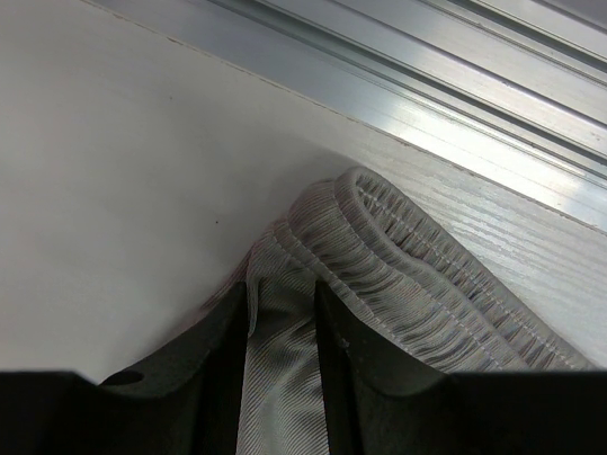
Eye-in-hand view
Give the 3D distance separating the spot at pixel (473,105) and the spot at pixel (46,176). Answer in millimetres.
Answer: Looks like 147 mm.
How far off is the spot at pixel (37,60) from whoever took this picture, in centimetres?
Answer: Roughly 14.1 cm.
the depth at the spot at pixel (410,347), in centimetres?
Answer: About 14.9 cm.
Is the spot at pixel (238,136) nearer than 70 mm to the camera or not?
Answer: nope
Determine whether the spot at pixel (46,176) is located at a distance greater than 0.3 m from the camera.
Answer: nope
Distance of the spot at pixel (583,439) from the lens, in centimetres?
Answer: Maybe 3.1 cm.
